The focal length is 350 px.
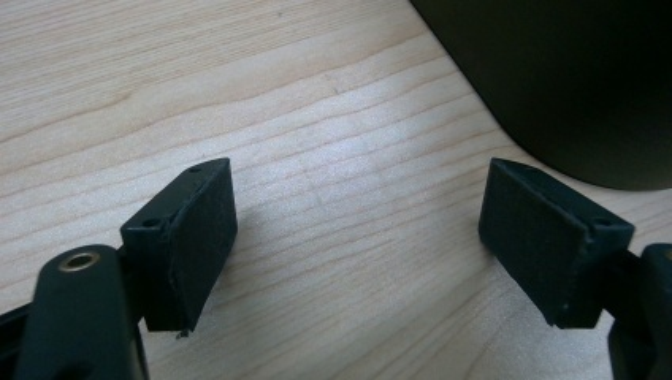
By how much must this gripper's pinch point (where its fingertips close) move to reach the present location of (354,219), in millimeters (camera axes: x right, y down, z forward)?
(-4, 7, -7)

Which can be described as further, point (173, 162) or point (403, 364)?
point (173, 162)

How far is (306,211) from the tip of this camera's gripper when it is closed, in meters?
0.020

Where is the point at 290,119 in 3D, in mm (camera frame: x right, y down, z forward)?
(-16, -25, 120)

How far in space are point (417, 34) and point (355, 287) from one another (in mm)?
103

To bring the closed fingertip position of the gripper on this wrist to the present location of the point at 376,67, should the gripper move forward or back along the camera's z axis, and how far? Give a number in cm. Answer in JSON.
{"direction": "forward", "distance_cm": 1.9}

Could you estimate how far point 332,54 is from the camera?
13.3 centimetres

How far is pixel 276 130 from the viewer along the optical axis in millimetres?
118

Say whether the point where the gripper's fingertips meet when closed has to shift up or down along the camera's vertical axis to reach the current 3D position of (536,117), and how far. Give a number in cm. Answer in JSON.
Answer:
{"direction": "up", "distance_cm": 2.4}

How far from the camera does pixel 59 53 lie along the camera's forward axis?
131mm

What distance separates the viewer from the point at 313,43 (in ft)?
0.444

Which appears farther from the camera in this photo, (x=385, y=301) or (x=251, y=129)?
(x=251, y=129)

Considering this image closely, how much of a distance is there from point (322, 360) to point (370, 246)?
1.30 inches

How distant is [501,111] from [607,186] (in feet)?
0.130

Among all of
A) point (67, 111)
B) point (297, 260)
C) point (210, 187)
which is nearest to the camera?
point (210, 187)

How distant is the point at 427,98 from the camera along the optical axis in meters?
0.124

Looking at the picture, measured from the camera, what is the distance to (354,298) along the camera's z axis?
0.095m

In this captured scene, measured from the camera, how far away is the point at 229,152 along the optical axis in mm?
114

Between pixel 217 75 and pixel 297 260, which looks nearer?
pixel 297 260

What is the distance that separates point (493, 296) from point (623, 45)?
68 mm

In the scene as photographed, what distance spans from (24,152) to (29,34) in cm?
5.7

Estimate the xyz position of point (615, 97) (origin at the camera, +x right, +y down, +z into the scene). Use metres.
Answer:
(0.068, -0.023, 0.083)

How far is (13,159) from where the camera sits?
11.2 centimetres

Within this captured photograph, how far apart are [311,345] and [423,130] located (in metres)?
0.077

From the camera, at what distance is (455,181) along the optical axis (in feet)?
0.362

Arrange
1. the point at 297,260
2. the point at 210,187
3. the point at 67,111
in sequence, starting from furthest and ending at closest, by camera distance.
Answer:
the point at 67,111
the point at 297,260
the point at 210,187

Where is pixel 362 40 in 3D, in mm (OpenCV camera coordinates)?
(10, -60, 136)
